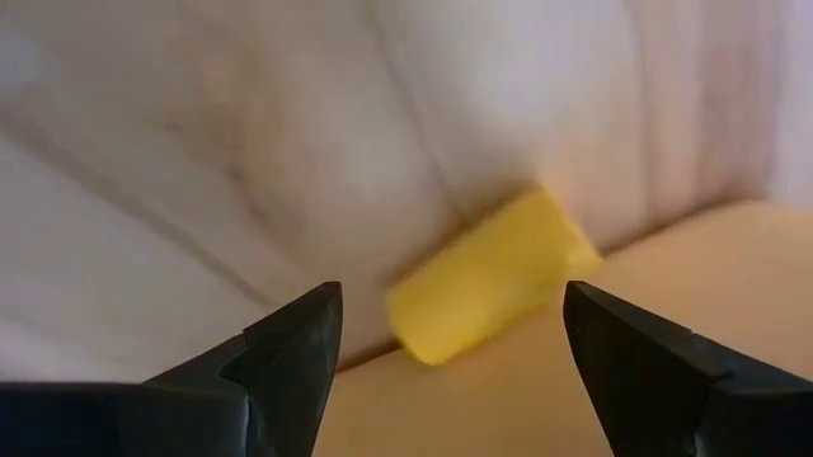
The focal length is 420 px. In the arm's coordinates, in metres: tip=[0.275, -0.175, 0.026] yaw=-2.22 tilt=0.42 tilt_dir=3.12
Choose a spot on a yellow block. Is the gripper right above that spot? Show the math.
Yellow block: at (441, 316)
Where the gripper would land: (420, 227)
Error right in the picture ≈ 0.004 m
Error up in the picture ≈ -0.026 m
Picture right, in the arm's axes = (cos(yaw), sin(yaw)) = (cos(-2.22), sin(-2.22)) = (-0.605, -0.797)
Picture up, in the arm's axes = (-sin(yaw), cos(yaw)) = (0.797, -0.605)
Move = error right * picture right + error up * picture up = 0.004 * (-0.605, -0.797) + (-0.026) * (0.797, -0.605) = (-0.023, 0.013) m
Goal = tip + move = (0.275, -0.175) + (-0.023, 0.013) = (0.252, -0.162) m
Length of the move = sqrt((-0.023)^2 + 0.013^2) = 0.026 m
Lined up (within 0.02 m)? 0.026 >= 0.02, so no
